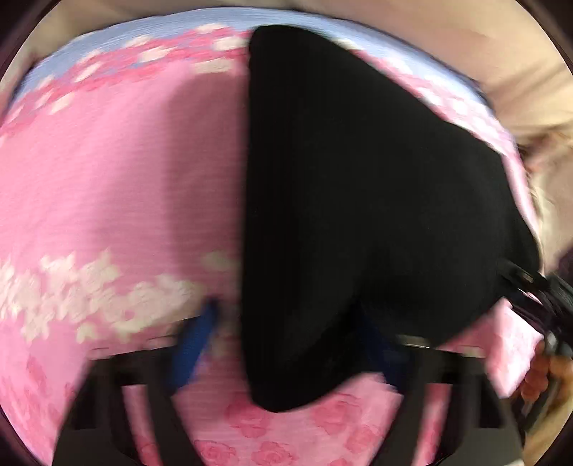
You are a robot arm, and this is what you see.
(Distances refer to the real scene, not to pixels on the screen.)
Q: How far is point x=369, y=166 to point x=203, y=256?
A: 12.4 cm.
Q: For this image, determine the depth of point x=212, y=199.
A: 15.0 cm.
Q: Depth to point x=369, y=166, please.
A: 13.1 cm.
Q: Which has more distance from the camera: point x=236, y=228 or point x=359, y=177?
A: Point x=236, y=228.
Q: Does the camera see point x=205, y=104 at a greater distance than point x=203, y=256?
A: Yes.
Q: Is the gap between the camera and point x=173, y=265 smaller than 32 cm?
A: Yes.
